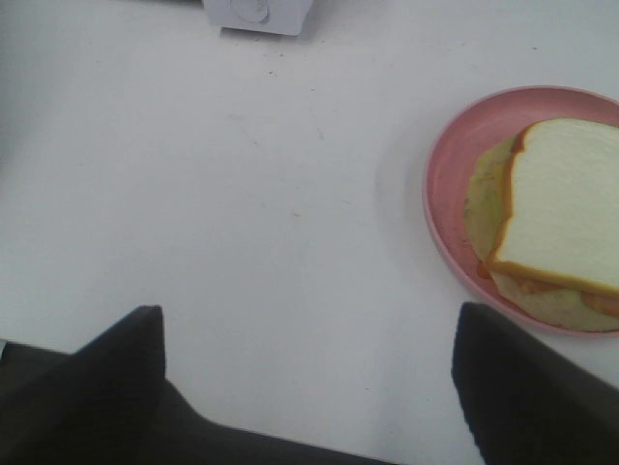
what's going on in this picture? a view down at a white tabletop with a sandwich on a pink plate at the right, part of a grey object at the top, and dark gripper fingers at the bottom.
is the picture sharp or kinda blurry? it's a bit soft and grainy, but things are still easy to make out.
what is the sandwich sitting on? it's on a pink plate.
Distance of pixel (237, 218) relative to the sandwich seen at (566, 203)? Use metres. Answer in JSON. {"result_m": 0.249}
